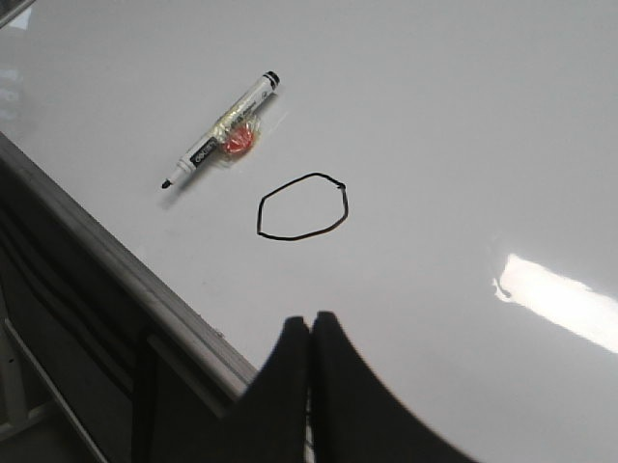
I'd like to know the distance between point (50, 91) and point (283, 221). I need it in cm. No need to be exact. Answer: ~34 cm
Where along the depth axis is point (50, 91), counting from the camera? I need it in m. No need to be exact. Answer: ~0.52 m
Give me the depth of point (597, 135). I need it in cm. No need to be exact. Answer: ~33 cm
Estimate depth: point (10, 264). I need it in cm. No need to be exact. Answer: ~71 cm
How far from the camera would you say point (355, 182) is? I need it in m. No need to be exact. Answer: ~0.36 m
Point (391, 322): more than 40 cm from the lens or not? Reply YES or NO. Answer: NO
